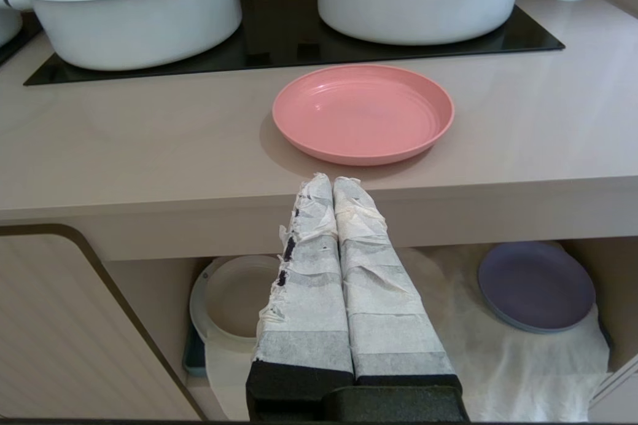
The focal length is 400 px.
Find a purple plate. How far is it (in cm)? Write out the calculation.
Position in the image: (535, 286)
Edge pixels: (479, 287), (594, 287)
Span in pixels = 594 - 479 = 115 px
Physical span ≈ 19.9 cm
Depth = focal length · physical span / span in pixels = 400 · 19.9 / 115 = 69.2 cm
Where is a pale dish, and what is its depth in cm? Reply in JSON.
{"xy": [233, 296], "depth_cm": 80.6}
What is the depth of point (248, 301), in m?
0.797
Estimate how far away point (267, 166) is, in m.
0.423
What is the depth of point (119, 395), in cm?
73.9
